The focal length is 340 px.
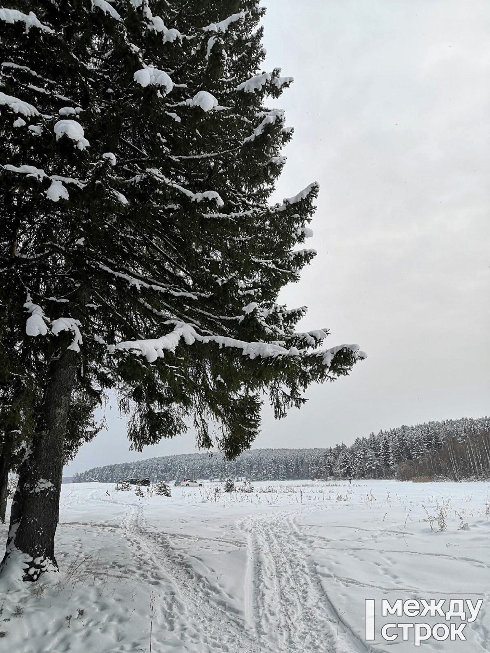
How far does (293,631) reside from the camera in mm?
3561

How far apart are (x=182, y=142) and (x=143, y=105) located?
1.46 meters

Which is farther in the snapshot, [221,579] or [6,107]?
[221,579]

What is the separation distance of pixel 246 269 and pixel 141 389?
10.9 feet

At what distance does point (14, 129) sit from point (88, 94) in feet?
5.58

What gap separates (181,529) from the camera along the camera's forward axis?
28.2 feet

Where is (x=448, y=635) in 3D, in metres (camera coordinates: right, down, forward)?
(1.97, 2.99, 3.25)

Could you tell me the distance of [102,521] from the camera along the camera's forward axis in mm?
10008

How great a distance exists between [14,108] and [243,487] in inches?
996

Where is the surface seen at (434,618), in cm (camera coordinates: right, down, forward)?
(198, 305, 352)

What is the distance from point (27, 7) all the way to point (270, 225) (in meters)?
4.61

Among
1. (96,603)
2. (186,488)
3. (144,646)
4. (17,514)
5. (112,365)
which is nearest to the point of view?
(144,646)

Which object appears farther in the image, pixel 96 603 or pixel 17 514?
pixel 17 514

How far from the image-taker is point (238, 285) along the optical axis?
5.47m

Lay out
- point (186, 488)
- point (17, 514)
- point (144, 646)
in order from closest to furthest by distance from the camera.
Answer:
point (144, 646), point (17, 514), point (186, 488)

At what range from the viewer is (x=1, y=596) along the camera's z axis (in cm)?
391

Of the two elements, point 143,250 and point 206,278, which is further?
point 143,250

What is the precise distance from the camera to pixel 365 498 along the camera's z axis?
46.6 feet

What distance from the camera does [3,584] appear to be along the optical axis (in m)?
4.07

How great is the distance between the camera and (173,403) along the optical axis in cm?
649

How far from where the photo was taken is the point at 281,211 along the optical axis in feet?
20.0

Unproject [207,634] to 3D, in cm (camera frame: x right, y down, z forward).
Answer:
(-40, 323, 353)

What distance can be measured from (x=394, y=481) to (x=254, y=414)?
150 feet
